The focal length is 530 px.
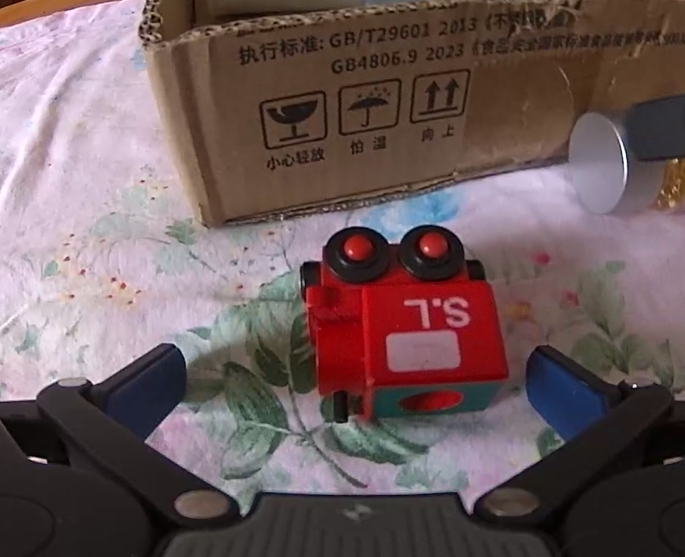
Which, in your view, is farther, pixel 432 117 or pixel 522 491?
pixel 432 117

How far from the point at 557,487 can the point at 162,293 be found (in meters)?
0.141

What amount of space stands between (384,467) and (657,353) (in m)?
0.100

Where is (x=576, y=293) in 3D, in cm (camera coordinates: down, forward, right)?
(0.7, 17.0, 8.1)

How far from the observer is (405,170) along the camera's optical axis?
0.613 feet

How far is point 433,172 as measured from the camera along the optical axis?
191mm

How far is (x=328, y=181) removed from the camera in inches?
7.08

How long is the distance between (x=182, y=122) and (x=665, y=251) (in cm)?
18.3

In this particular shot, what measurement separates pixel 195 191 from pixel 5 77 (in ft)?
0.678

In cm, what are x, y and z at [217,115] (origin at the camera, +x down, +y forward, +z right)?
(-4.7, 14.5, -3.7)

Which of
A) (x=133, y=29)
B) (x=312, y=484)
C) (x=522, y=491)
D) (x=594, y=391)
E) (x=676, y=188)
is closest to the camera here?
(x=522, y=491)

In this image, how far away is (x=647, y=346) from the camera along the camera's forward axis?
0.515ft

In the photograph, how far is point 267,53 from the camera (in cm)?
13.3

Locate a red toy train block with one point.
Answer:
(404, 324)

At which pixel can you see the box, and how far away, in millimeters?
[433, 104], 164 millimeters

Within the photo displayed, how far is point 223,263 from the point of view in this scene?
0.178 metres

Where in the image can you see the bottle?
(636, 169)

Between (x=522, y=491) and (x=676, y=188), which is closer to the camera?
(x=522, y=491)

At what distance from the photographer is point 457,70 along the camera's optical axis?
15.5cm

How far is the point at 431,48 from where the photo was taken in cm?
14.6
